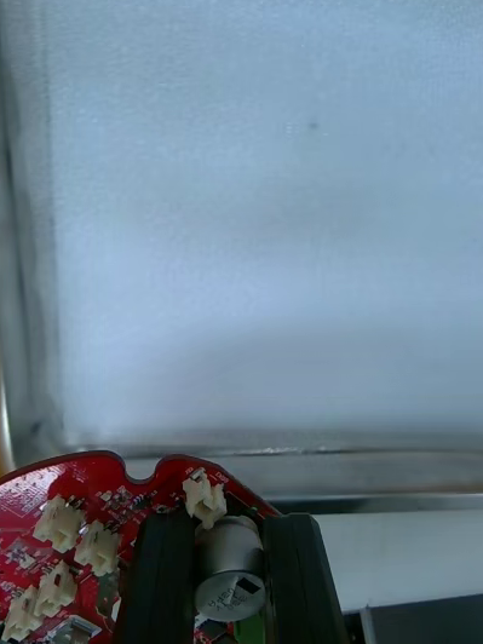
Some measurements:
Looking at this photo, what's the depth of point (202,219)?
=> 187 mm
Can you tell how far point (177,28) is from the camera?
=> 156 mm
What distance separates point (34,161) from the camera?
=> 168 mm
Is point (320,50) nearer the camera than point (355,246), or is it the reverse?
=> point (320,50)
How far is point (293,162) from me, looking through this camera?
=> 181 mm
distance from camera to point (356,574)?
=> 308 mm
